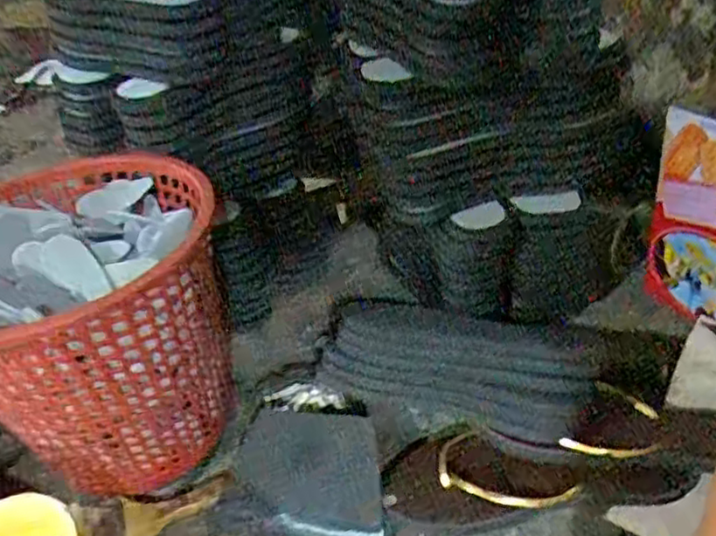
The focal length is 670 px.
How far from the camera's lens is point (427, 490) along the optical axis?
58.1cm

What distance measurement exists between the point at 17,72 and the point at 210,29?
3.330ft

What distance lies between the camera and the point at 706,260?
2.188 feet

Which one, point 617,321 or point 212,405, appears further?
point 617,321

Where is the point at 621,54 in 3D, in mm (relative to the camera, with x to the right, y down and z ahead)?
(249, -203, 621)

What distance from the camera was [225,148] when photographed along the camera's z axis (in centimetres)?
71.5

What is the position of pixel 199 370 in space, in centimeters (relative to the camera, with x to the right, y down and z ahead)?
(-14.0, 9.1, 59.8)

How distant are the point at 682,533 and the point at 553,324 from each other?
254 millimetres

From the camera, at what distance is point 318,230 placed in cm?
63.6

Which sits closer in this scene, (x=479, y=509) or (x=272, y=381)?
(x=479, y=509)

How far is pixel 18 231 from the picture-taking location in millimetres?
504

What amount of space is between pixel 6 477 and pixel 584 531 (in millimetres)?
541

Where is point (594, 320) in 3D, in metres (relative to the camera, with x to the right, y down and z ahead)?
(0.267, 0.060, 0.742)

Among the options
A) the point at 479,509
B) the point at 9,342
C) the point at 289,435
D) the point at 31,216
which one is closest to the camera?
the point at 9,342

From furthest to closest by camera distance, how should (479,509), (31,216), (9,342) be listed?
(479,509) > (31,216) > (9,342)

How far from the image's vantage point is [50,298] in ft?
1.66

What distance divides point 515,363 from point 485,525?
0.23m

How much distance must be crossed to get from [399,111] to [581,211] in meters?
0.24

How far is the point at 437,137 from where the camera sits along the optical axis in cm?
63.1

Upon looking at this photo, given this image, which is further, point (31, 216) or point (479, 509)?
point (479, 509)

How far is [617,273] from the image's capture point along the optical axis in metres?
0.73

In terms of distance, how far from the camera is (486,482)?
0.56 m

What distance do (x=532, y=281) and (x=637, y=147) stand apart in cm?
17.7
